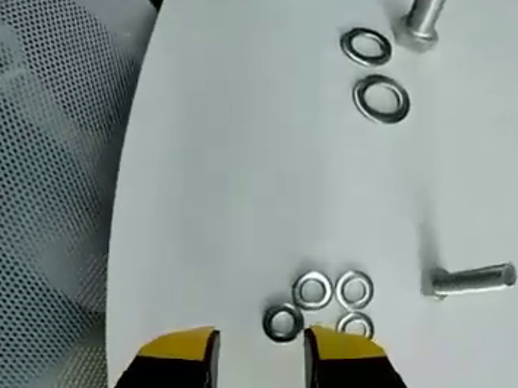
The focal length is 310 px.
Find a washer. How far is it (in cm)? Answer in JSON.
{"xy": [313, 275], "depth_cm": 14.1}
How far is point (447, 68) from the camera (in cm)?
17.2
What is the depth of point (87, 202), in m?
0.184
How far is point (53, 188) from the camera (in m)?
0.161
